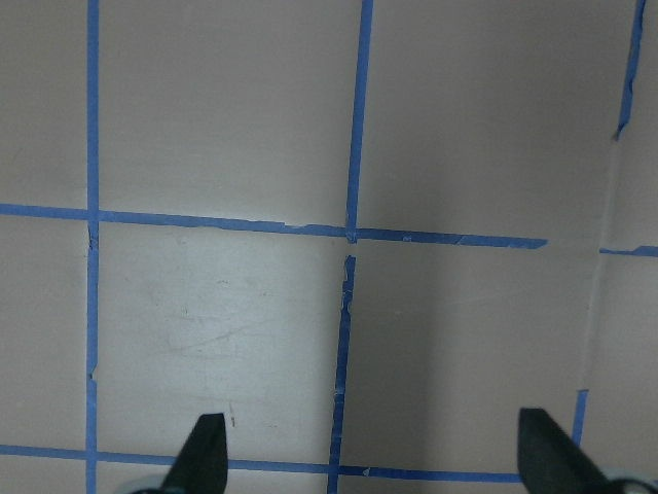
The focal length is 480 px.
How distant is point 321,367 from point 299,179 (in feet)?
0.60

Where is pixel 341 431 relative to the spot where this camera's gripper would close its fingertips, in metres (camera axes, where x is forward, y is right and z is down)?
(0.315, -0.002, 0.125)

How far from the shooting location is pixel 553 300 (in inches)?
18.24

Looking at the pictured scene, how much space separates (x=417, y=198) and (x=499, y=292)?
12.2 centimetres

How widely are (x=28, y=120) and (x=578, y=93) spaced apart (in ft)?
1.65

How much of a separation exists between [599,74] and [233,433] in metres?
0.49

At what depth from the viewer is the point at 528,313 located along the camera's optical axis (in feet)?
1.52

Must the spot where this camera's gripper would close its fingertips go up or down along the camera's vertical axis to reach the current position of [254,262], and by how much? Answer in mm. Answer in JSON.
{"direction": "up", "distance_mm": 44}

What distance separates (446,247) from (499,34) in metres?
0.20

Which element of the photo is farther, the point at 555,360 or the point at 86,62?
the point at 555,360

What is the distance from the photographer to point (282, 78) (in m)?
0.43

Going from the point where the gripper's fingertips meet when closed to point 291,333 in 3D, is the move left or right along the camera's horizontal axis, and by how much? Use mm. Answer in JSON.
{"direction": "left", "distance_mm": 51}

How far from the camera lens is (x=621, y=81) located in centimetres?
43.9

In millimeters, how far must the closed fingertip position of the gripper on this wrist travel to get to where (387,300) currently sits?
303

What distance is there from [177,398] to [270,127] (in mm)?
278

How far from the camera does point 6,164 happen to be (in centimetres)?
43.7

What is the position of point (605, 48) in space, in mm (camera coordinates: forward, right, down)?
(435, 250, -183)

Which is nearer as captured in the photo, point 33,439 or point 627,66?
point 627,66

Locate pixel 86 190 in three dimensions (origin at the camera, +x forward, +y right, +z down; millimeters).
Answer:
(441, -227, -54)

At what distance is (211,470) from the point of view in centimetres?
12.8

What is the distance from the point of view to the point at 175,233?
0.45m

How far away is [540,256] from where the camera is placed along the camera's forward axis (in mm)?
458

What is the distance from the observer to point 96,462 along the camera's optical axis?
0.47 metres

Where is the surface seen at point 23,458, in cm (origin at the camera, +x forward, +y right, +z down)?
(47.3, -30.8, 20.9)
